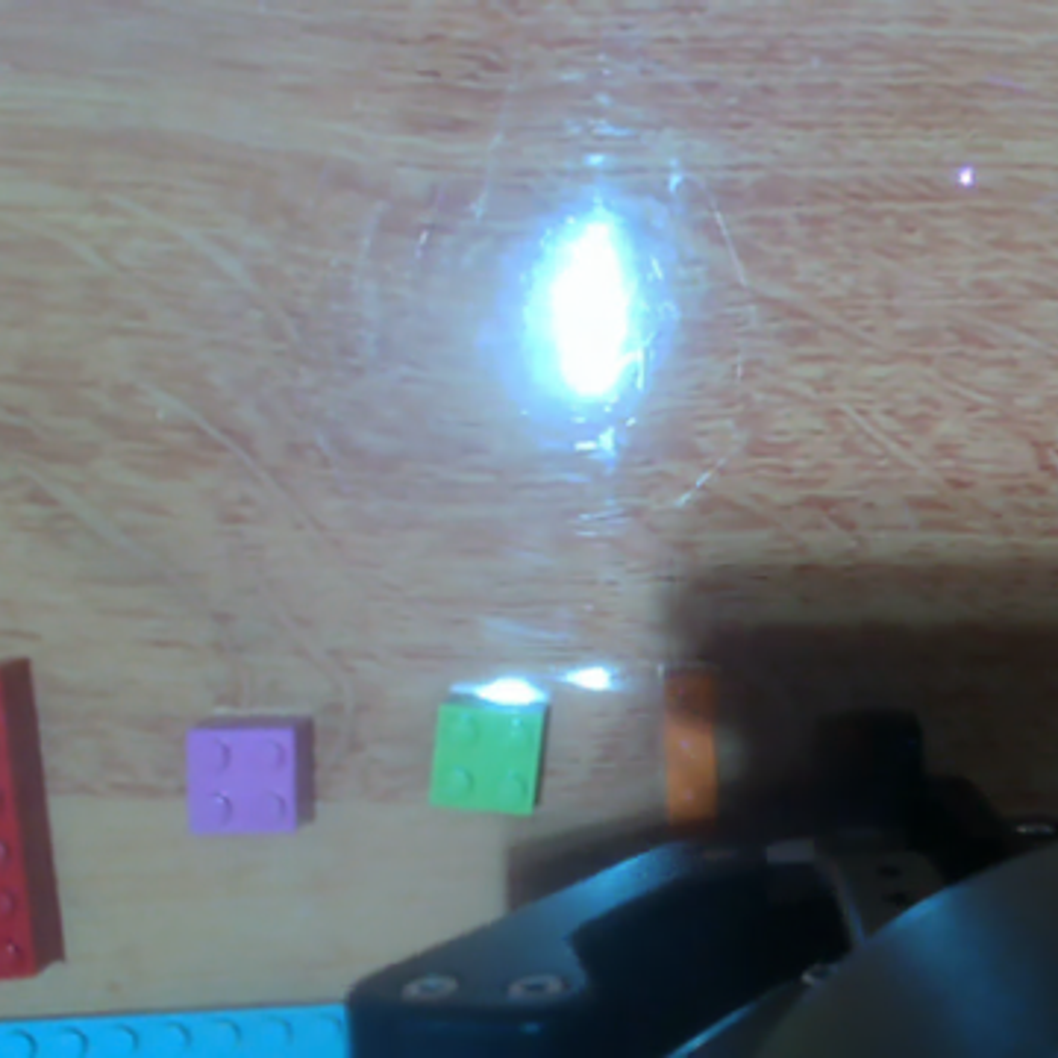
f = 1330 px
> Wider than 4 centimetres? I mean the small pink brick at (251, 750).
no
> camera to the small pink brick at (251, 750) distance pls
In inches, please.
Close to 8 inches.
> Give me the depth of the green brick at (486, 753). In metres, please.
0.21 metres.
